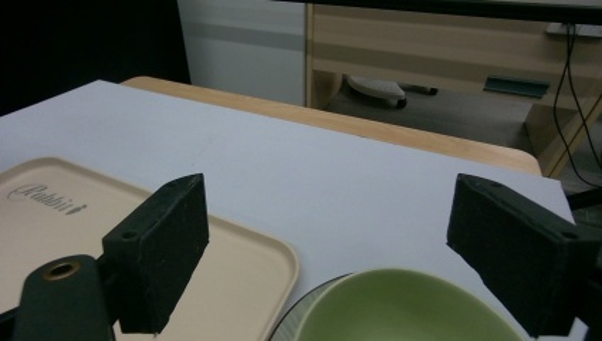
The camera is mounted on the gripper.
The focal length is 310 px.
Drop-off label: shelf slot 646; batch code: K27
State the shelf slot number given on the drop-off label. The drop-off label gives shelf slot 646.
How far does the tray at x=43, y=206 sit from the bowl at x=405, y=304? Looks like 37.0 centimetres.
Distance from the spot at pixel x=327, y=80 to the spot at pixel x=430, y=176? 145.4 centimetres or so.
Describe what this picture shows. A robot gripper's two dark jaws are over a white tabletop with a beige tray and a green bowl, with office furniture in the background.
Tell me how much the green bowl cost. Can't tell from the photo.
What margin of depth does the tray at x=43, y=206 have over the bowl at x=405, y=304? I'd say 13.3 centimetres.
